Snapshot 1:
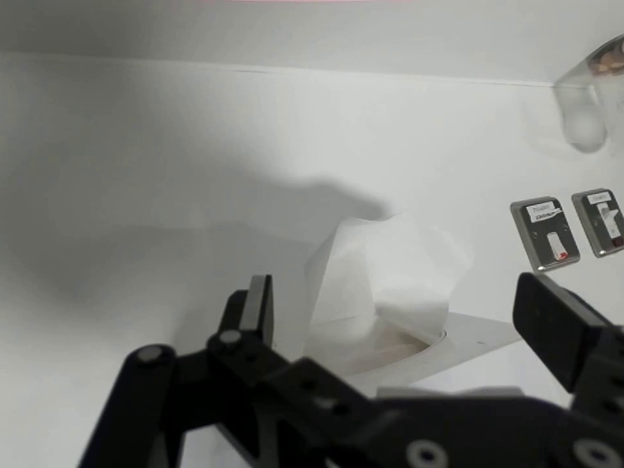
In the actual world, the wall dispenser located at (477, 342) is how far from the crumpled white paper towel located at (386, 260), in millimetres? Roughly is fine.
It comes to 76 millimeters.

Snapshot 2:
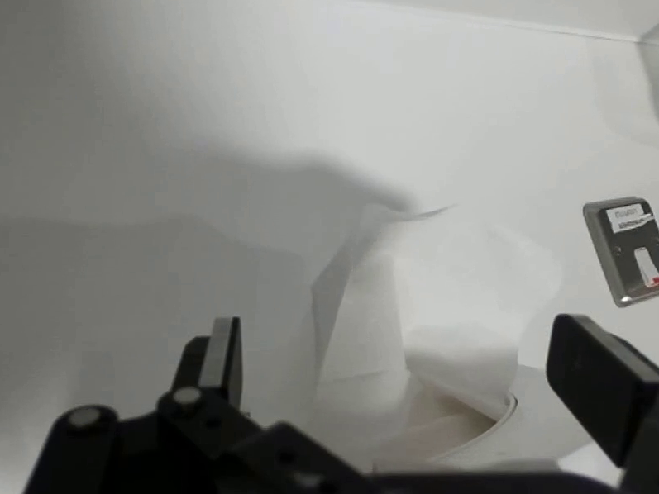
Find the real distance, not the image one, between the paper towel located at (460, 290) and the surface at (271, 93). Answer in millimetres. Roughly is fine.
I get 172 millimeters.

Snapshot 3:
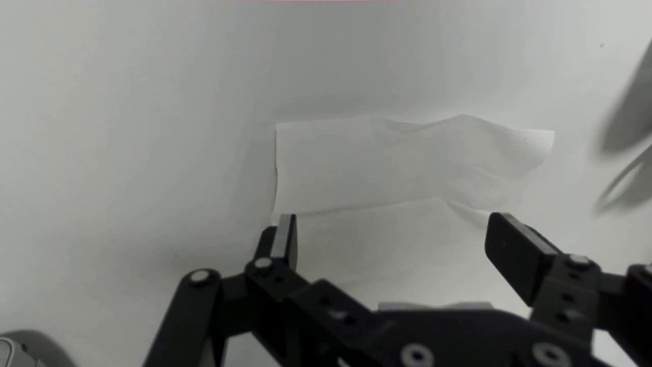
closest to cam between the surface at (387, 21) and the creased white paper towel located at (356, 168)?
The surface at (387, 21) is closest.

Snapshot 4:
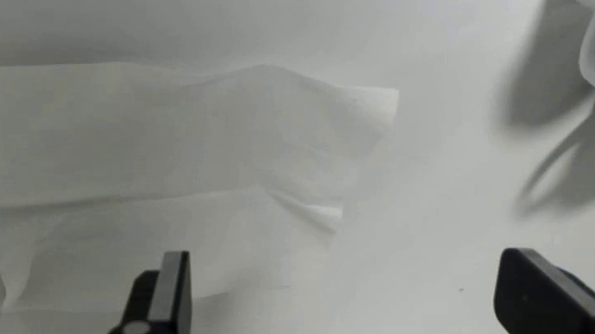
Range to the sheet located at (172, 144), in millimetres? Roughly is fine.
277 millimeters or so.

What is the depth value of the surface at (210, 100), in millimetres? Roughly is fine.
Roughly 271 millimeters.

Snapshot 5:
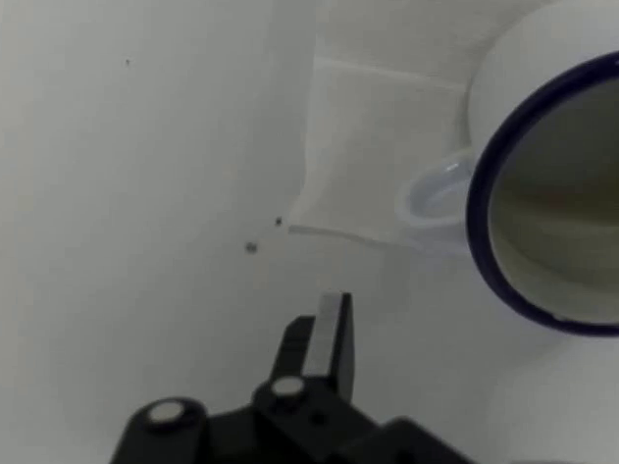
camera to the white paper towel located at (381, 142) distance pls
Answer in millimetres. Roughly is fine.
Approximately 260 millimeters.

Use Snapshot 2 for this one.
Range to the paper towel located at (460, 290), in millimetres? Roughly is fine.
Estimated at 248 millimeters.

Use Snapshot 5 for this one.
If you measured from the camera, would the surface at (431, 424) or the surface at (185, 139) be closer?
The surface at (185, 139).

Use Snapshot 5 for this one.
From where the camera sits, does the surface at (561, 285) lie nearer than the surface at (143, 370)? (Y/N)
Y

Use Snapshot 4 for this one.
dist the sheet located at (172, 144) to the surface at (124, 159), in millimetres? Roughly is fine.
My estimate is 25 millimeters.

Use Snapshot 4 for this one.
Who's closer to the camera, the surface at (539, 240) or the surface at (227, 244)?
Should be the surface at (227, 244).

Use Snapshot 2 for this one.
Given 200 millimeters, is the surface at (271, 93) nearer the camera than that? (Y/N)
N

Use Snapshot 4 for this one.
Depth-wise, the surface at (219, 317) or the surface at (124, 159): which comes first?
That would be the surface at (124, 159).

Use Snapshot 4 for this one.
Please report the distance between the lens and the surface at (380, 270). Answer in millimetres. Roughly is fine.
About 446 millimeters from the camera.

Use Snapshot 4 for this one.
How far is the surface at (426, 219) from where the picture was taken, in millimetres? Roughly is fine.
About 427 millimeters.

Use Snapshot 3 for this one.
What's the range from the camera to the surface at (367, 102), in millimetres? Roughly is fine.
Its depth is about 213 millimeters.

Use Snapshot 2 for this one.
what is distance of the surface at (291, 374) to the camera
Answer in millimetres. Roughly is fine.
297 millimeters or so.

